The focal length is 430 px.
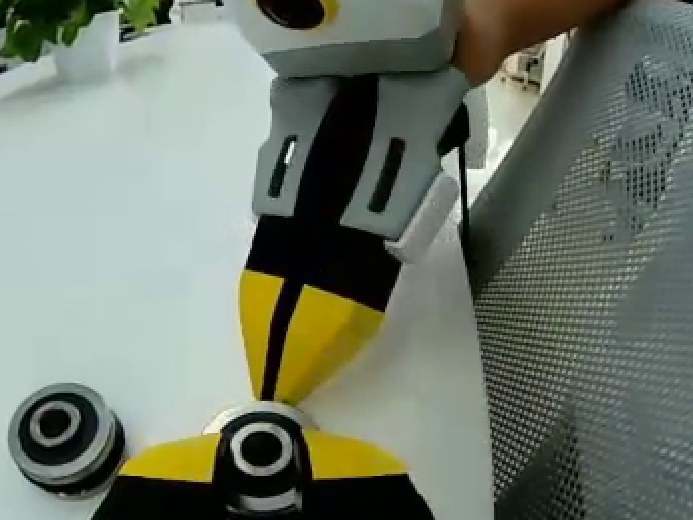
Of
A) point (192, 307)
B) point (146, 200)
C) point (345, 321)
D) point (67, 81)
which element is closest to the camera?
point (345, 321)

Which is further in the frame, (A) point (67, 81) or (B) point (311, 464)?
(A) point (67, 81)

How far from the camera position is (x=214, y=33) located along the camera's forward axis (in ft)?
3.75

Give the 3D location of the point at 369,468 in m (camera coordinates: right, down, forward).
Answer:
(0.007, 0.048, 0.090)

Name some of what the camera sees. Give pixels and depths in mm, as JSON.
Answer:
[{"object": "wheel", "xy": [262, 462], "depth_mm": 124}]

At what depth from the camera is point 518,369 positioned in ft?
0.62

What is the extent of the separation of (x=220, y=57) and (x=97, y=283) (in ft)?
2.33

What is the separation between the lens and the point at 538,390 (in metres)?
0.17

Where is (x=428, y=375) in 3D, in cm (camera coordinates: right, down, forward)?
(3.6, 5.0, 17.7)

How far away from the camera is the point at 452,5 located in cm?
12.5

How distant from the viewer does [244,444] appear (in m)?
0.12

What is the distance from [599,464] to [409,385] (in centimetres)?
8.8

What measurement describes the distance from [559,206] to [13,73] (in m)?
1.29

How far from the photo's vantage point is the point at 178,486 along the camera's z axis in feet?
0.25

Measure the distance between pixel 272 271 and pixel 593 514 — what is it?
0.15 metres

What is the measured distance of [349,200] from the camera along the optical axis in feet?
0.50

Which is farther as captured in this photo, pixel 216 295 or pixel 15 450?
pixel 216 295

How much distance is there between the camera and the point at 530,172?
24.2 centimetres
